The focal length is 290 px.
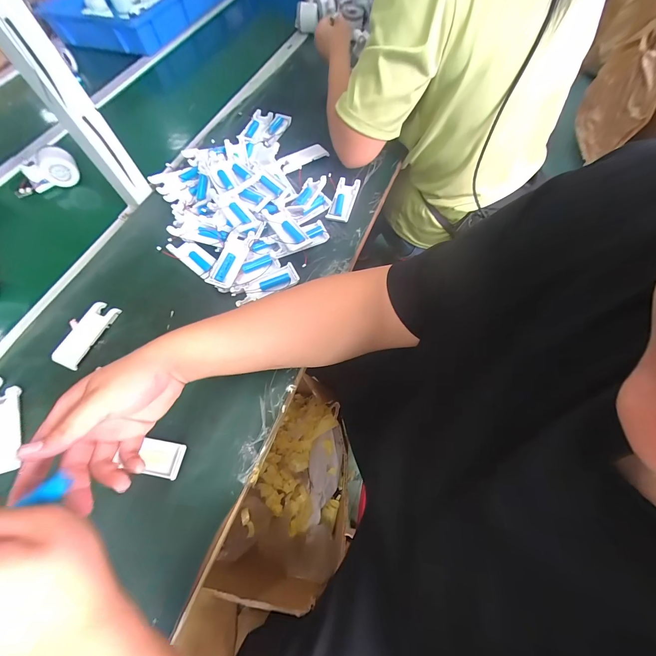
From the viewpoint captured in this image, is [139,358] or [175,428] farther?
[175,428]

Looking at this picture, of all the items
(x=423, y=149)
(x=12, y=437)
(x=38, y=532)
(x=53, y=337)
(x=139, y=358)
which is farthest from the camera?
(x=423, y=149)

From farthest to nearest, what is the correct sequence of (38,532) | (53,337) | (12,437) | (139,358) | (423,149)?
(423,149) > (53,337) > (12,437) > (139,358) > (38,532)

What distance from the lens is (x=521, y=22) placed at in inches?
15.76

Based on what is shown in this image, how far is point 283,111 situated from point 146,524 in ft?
2.56

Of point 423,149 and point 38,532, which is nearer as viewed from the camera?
point 38,532

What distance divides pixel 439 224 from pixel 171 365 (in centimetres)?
60.1

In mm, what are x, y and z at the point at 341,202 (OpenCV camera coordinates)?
(24, -223, 514)

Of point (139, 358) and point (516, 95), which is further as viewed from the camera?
point (516, 95)

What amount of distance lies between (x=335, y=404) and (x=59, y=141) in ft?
2.42

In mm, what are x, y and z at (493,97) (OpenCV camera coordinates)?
(251, -348, 436)

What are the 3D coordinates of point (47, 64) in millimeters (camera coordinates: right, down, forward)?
(-342, -321, 351)

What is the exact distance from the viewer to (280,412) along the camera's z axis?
15.18 inches

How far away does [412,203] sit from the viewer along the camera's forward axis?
649mm

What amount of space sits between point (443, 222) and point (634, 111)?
4.018ft

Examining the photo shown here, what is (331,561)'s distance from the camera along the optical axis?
63.9 centimetres

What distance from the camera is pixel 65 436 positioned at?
0.779 feet

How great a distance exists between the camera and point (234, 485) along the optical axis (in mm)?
350

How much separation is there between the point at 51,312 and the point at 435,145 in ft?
2.27

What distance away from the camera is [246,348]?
1.106 feet

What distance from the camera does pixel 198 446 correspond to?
0.37m

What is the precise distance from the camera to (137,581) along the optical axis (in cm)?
31.3

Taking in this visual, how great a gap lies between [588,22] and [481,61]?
0.646 ft
